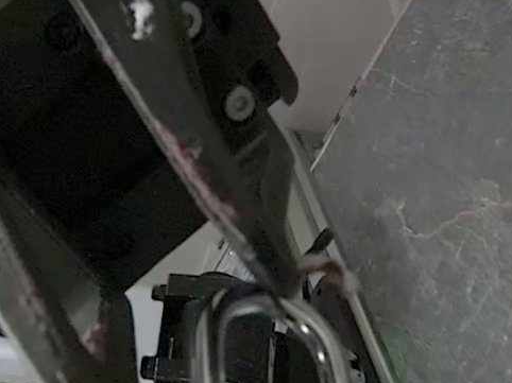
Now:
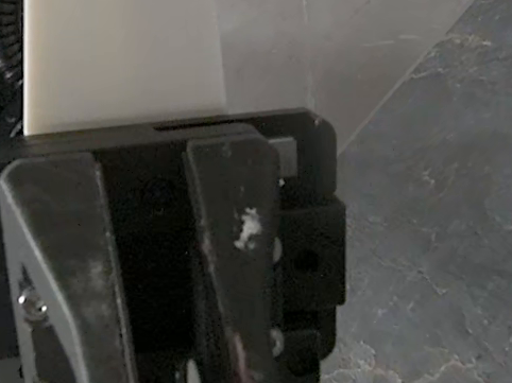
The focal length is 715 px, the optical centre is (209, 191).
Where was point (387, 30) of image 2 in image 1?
out of view
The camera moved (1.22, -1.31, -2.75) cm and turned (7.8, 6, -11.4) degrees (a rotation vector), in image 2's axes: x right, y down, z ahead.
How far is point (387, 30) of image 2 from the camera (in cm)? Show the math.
Same point in image 1: out of view, so can't triangulate
Depth ≈ 70.7 cm
